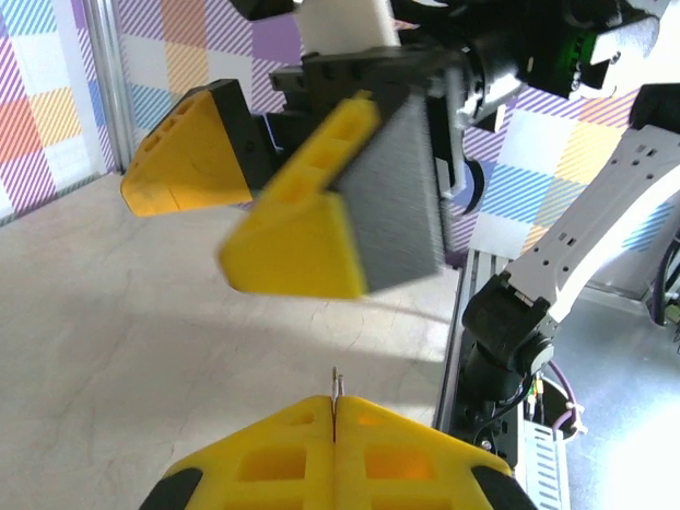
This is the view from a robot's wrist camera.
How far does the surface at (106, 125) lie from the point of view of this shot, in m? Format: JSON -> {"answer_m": 0.861}
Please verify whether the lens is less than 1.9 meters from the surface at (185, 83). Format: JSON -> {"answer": true}
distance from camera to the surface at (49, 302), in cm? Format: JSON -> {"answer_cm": 54.5}
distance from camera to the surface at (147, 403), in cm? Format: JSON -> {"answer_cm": 44.4}
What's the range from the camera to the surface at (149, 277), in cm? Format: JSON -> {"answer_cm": 61.0}
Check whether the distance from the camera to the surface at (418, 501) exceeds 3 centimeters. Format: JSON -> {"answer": true}
